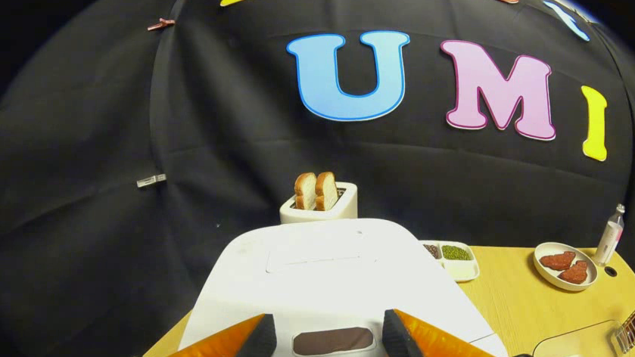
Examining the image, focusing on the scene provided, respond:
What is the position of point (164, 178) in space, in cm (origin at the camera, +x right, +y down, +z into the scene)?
(-52.8, -2.2, 72.2)

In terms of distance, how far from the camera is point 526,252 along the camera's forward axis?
0.437 m

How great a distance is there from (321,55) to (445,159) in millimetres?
443

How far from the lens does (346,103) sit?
0.595m

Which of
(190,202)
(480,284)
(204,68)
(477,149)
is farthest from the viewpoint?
(190,202)

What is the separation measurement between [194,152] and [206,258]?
43.9cm

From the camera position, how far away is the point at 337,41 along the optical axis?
0.552 m

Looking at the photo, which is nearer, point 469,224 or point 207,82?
point 469,224

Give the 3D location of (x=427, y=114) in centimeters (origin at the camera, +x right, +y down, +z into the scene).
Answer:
(26.8, -19.2, 54.6)

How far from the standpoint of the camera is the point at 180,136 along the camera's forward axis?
0.723 m

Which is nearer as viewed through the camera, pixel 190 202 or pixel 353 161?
pixel 353 161

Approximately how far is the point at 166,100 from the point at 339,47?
0.588 meters

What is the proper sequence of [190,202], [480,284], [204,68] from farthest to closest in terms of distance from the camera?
[190,202], [204,68], [480,284]

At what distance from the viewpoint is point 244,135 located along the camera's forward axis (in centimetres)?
68.3

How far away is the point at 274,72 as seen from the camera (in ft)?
2.015

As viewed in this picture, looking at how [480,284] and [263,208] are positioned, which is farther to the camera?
[263,208]

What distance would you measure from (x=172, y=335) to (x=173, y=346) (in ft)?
0.094

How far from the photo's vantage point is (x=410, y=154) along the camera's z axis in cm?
58.2

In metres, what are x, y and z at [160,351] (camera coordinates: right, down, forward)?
(-0.259, 0.290, 0.224)

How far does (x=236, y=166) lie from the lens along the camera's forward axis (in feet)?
2.347

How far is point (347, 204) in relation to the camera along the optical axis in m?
0.446

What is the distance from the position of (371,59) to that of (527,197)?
23.22 inches

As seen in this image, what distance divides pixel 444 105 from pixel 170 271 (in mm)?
1051
